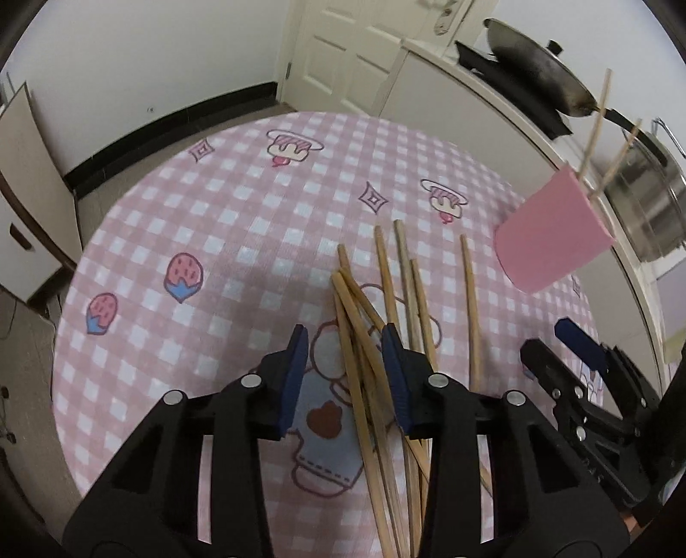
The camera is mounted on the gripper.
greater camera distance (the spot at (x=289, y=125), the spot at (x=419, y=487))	the spot at (x=289, y=125)
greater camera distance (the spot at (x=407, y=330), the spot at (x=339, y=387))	the spot at (x=407, y=330)
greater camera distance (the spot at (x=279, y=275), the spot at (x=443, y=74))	the spot at (x=443, y=74)
